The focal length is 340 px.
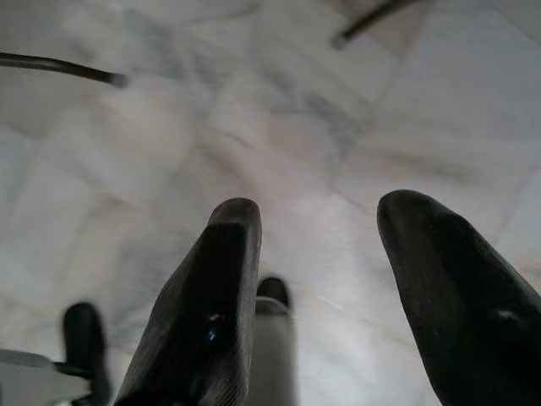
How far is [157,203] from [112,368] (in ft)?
1.019

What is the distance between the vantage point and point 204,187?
667 mm

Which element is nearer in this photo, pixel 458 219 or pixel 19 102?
pixel 458 219

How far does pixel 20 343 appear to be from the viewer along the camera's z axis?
2.041 ft

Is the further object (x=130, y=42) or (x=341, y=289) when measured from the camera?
(x=130, y=42)

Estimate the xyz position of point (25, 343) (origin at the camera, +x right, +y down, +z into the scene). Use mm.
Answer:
(-451, 264, 622)

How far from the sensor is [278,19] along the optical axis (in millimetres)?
784

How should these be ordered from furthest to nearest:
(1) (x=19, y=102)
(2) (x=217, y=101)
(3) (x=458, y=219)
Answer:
(1) (x=19, y=102) → (2) (x=217, y=101) → (3) (x=458, y=219)

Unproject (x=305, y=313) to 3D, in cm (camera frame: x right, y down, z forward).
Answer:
(6.3, 21.0, 62.9)

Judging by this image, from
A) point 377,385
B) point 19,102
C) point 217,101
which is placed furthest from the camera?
point 19,102

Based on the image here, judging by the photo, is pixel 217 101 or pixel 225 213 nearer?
pixel 225 213

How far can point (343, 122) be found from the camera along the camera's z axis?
2.279 feet

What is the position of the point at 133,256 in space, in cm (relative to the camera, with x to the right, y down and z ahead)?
(-26.2, 10.8, 64.2)

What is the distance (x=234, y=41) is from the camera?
0.766m

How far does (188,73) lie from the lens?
2.431 feet

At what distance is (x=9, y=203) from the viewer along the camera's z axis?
0.693 metres

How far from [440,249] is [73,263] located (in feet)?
2.343

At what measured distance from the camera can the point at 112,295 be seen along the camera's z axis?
63.1 cm

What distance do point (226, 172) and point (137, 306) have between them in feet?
0.985

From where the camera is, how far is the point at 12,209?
0.685 metres

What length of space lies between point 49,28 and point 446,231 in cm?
108.3

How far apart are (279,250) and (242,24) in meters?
0.531

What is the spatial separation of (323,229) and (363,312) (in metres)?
0.170
